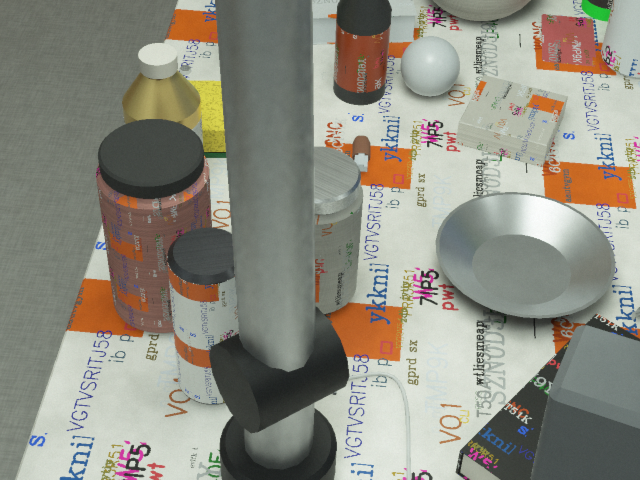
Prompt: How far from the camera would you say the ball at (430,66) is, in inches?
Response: 42.1 inches

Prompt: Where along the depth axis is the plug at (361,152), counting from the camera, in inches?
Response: 40.4 inches

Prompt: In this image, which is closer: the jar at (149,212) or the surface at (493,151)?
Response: the jar at (149,212)

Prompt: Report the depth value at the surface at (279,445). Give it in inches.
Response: 29.0 inches

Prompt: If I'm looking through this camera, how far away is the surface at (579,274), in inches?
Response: 36.7 inches

